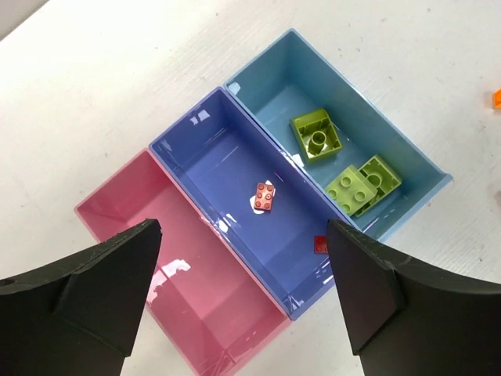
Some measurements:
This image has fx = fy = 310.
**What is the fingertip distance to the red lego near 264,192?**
roughly 13.3 centimeters

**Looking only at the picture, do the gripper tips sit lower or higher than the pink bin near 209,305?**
higher

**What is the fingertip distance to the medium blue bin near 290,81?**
roughly 20.1 centimeters

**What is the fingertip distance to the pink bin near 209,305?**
roughly 15.6 centimeters

